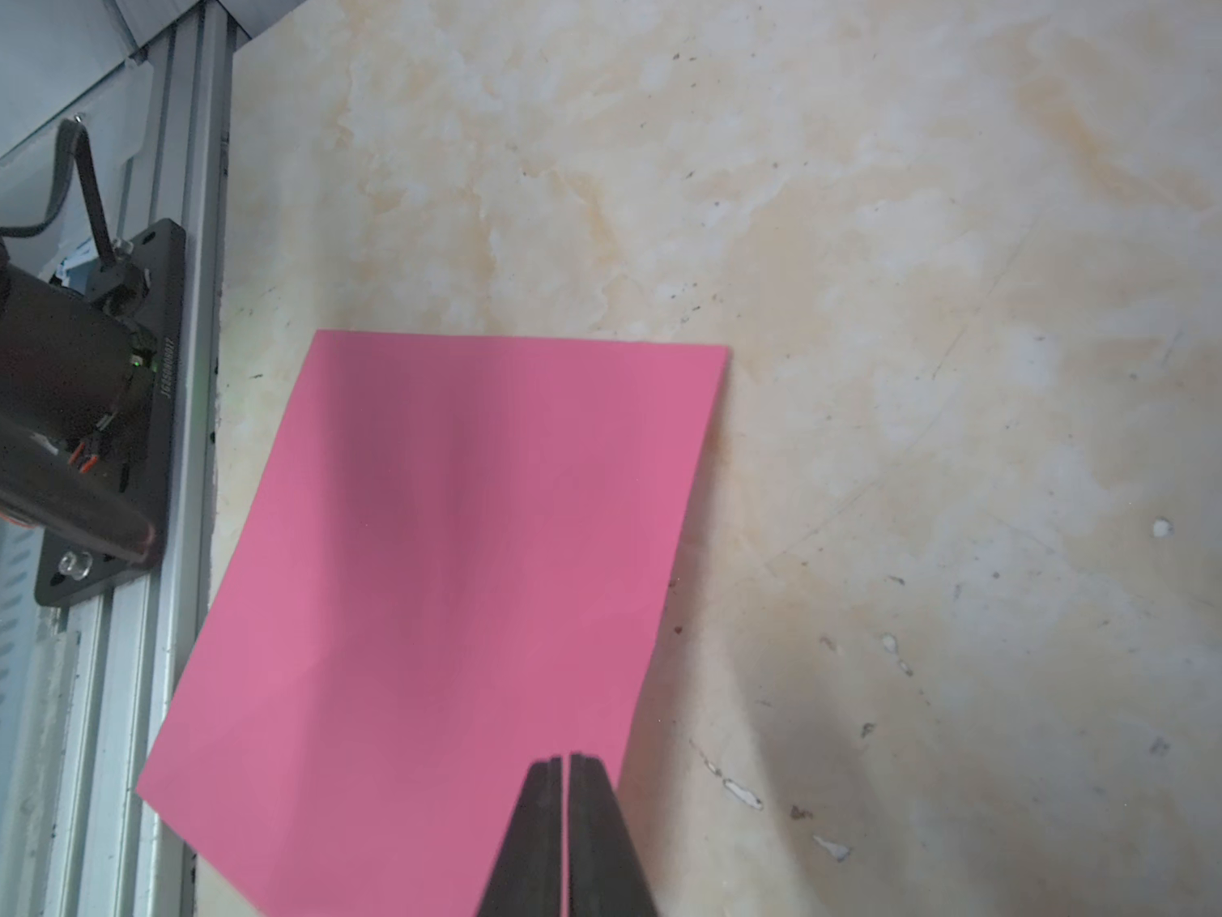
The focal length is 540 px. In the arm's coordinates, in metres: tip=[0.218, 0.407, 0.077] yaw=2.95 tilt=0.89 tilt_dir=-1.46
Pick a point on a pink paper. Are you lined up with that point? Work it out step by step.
Pink paper: pixel (425, 645)
Spot straight below the gripper: (648, 740)
Offset right in the image ≈ -0.074 m
Offset up in the image ≈ 0.024 m
Image right, in the arm's axes = (cos(yaw), sin(yaw)) = (cos(2.95), sin(2.95)) = (-0.982, 0.190)
Image up, in the arm's axes = (-sin(yaw), cos(yaw)) = (-0.190, -0.982)
Move = offset right * image right + offset up * image up = -0.074 * (-0.982, 0.190) + 0.024 * (-0.190, -0.982) = (0.068, -0.038) m
Target = tip + move = (0.218, 0.407) + (0.068, -0.038) = (0.286, 0.369) m
Length of the move = sqrt(0.068^2 + (-0.038)^2) = 0.078 m
Lined up (within 0.02 m)? 0.078 >= 0.02, so no
